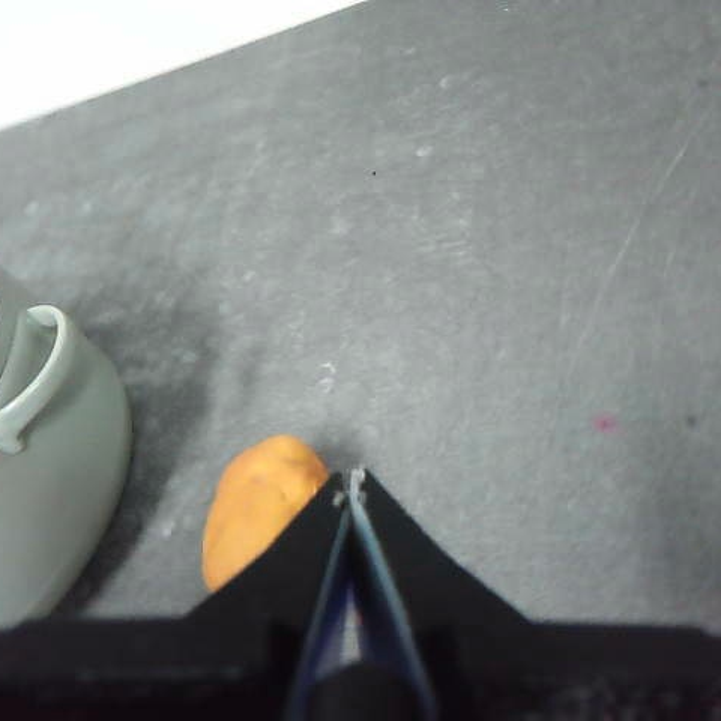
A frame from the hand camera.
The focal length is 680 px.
Give the pixel coordinates of the potato. If it isn't there, say 'absent'.
Answer: [257, 503]
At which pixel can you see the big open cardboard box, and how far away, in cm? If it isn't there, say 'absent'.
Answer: absent
